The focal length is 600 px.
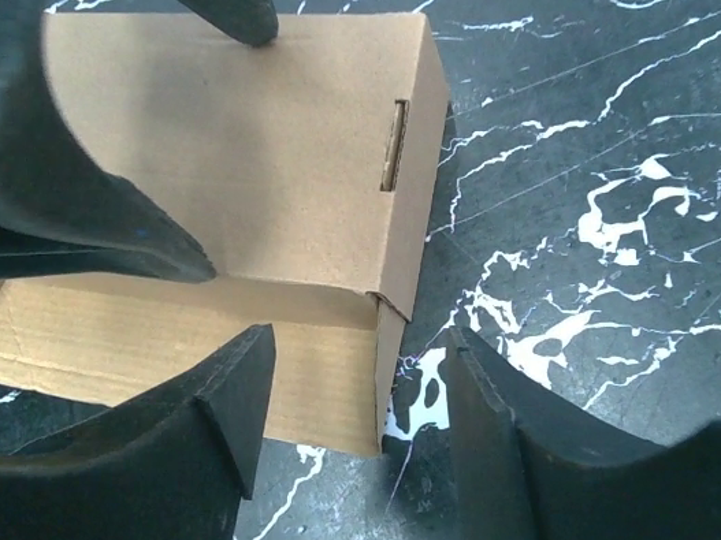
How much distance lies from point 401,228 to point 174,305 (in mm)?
102

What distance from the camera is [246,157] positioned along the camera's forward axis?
18.7 cm

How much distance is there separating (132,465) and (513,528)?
47mm

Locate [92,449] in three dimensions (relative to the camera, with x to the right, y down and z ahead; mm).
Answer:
(-32, 22, 73)

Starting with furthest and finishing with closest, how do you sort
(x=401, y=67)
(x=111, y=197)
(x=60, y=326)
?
(x=60, y=326) → (x=401, y=67) → (x=111, y=197)

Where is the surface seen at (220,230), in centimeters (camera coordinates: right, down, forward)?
(-4.2, -1.2, 18.2)

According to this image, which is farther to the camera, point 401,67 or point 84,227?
point 401,67

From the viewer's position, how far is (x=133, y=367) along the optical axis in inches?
9.03

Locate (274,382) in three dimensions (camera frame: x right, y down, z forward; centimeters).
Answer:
(-3.0, 4.0, 21.3)

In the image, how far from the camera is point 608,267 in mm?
201

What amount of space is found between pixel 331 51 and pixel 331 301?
80mm

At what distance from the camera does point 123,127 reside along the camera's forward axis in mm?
202

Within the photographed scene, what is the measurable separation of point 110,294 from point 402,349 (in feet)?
0.395

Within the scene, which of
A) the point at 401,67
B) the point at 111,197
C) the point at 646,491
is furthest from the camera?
the point at 401,67

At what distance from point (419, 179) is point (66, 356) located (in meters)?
0.154

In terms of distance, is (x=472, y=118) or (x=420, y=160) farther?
(x=472, y=118)

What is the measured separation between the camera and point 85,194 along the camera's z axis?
10.7 cm

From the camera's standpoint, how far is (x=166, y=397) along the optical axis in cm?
9.7

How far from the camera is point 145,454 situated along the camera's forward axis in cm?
7.2

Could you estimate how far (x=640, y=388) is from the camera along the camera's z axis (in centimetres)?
19.0

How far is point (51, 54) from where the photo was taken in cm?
21.8

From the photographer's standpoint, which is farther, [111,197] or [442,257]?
[442,257]
